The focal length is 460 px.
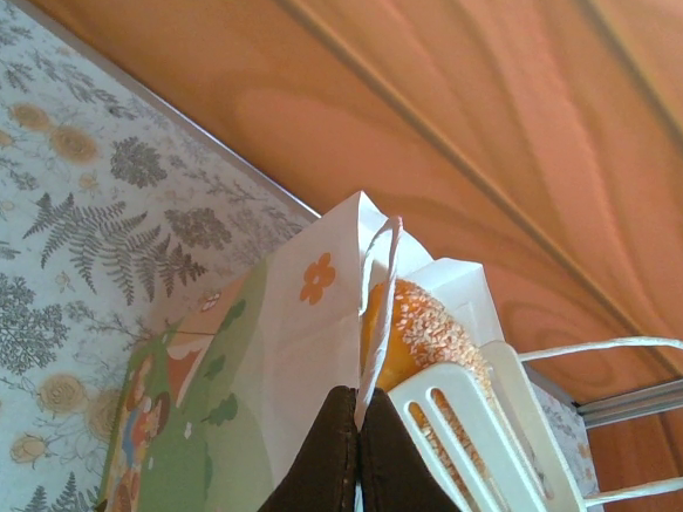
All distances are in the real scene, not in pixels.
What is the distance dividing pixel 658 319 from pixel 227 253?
689mm

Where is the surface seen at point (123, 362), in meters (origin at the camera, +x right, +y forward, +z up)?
(-0.177, 0.372, -0.087)

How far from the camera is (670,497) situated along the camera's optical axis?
763 mm

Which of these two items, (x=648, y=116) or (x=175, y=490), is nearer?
(x=175, y=490)

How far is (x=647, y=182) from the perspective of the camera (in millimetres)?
554

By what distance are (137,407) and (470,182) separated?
46.3 centimetres

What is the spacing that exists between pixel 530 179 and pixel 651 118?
0.143 meters

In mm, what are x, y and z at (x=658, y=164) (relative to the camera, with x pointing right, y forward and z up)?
(380, 534, 109)

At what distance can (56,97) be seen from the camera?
1.436 ft

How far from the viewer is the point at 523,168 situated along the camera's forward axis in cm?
56.6

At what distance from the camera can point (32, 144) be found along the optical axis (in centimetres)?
40.1

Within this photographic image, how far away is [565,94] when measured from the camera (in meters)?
0.491

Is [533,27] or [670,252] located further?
[670,252]

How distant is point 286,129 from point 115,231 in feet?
0.805

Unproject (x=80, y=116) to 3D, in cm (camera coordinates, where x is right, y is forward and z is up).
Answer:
(-25.6, 44.5, 13.7)

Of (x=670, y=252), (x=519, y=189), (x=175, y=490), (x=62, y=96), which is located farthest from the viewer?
(x=670, y=252)

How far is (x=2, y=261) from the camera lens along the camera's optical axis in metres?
0.345

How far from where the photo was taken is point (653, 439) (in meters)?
0.828

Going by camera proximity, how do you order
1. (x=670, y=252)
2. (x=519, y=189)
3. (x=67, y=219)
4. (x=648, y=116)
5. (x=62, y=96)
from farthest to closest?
(x=670, y=252)
(x=519, y=189)
(x=648, y=116)
(x=62, y=96)
(x=67, y=219)

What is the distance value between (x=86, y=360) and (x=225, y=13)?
365mm

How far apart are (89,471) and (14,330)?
0.114 m

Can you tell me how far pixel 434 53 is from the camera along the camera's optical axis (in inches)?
18.87

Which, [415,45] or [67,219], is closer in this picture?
[67,219]
